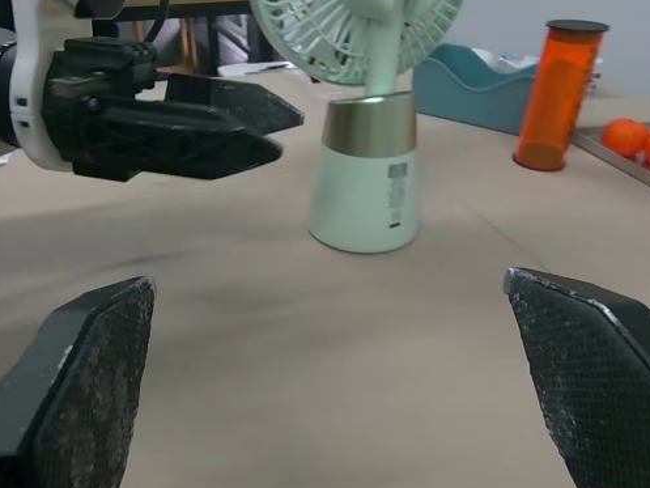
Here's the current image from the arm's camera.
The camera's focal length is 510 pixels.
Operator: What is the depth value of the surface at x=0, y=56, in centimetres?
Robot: 22.0
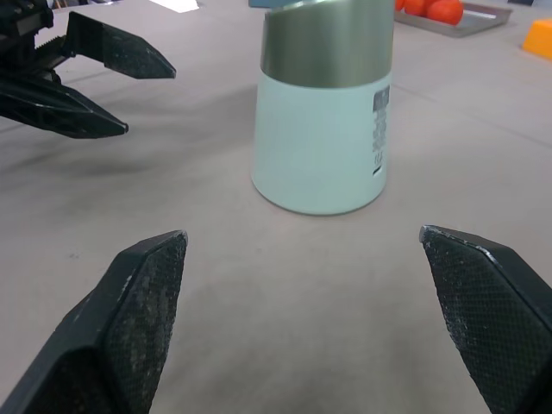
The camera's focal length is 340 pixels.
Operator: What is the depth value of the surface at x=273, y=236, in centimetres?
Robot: 16.5
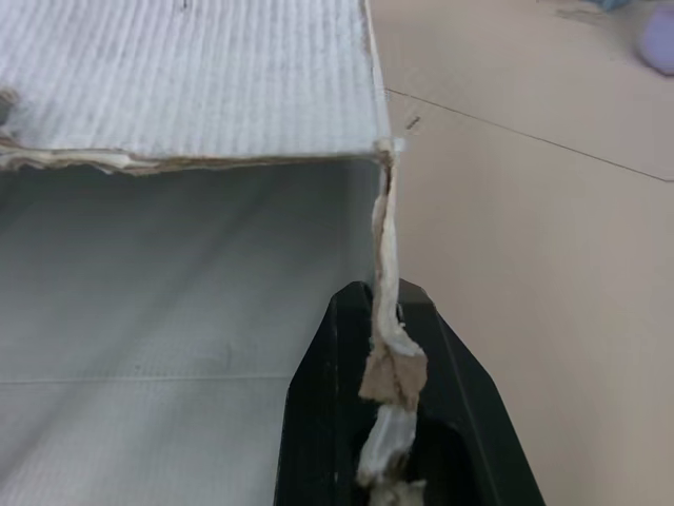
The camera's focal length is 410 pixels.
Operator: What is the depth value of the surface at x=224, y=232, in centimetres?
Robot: 13.1
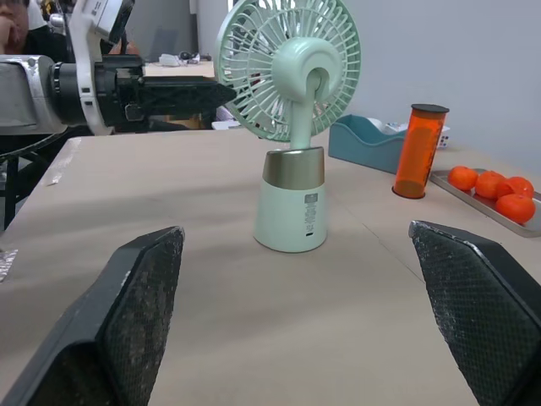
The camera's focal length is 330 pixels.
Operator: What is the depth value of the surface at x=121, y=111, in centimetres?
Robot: 25.9
